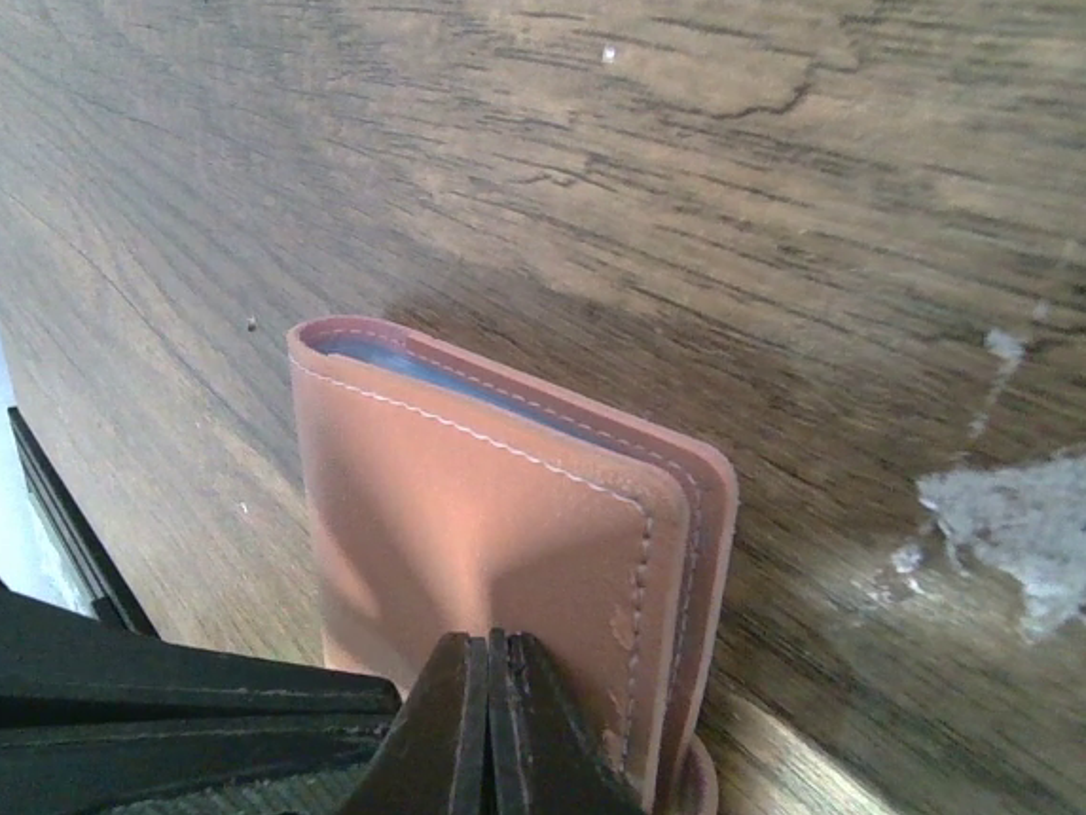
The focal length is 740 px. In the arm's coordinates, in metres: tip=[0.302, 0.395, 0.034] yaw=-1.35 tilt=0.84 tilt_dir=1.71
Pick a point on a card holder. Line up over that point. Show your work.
Card holder: at (482, 499)
Where the gripper would land: (590, 613)
Gap right in the image ≈ -0.003 m
Gap up in the image ≈ 0.024 m
Image right, in the arm's axes = (cos(yaw), sin(yaw)) = (cos(-1.35), sin(-1.35)) = (0.219, -0.976)
Image up, in the arm's axes = (-sin(yaw), cos(yaw)) = (0.976, 0.219)
Move = gap right * image right + gap up * image up = -0.003 * (0.219, -0.976) + 0.024 * (0.976, 0.219) = (0.023, 0.008) m
New position = tip + move = (0.302, 0.395) + (0.023, 0.008) = (0.325, 0.403) m
Length of the move = sqrt(0.023^2 + 0.008^2) = 0.024 m
Lined up to begin with (within 0.02 m)? 0.024 >= 0.02, so no
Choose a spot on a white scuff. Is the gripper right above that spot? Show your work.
White scuff: at (1013, 514)
Where the gripper would land: (590, 613)
Gap right in the image ≈ 0.045 m
Gap up in the image ≈ 0.036 m
Image right, in the arm's axes = (cos(yaw), sin(yaw)) = (cos(-1.35), sin(-1.35)) = (0.219, -0.976)
Image up, in the arm's axes = (-sin(yaw), cos(yaw)) = (0.976, 0.219)
Move = gap right * image right + gap up * image up = 0.045 * (0.219, -0.976) + 0.036 * (0.976, 0.219) = (0.045, -0.036) m
New position = tip + move = (0.302, 0.395) + (0.045, -0.036) = (0.347, 0.359) m
Length of the move = sqrt(0.045^2 + (-0.036)^2) = 0.058 m
Lined up (within 0.02 m)? 0.058 >= 0.02, so no
